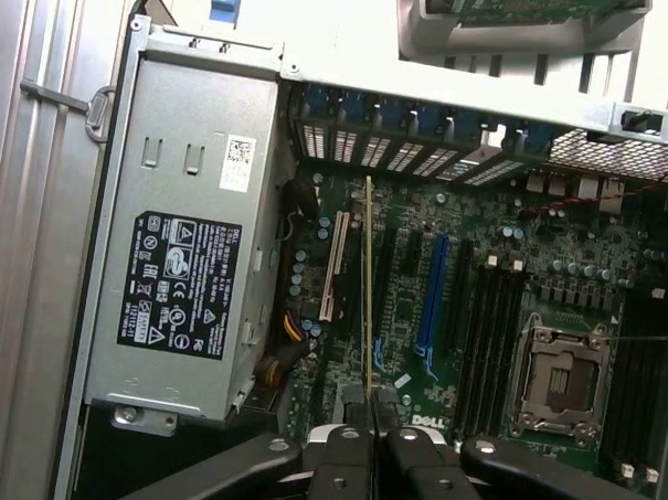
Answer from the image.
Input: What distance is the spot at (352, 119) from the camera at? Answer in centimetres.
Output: 24.1 centimetres or so.
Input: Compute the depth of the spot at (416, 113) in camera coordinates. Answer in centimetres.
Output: Somewhere near 23.3 centimetres.
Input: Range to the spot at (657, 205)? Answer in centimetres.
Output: Its depth is about 34.0 centimetres.
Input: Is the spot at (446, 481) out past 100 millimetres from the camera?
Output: no
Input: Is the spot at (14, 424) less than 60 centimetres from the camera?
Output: yes
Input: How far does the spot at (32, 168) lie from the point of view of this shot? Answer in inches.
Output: Looks like 14.2 inches.
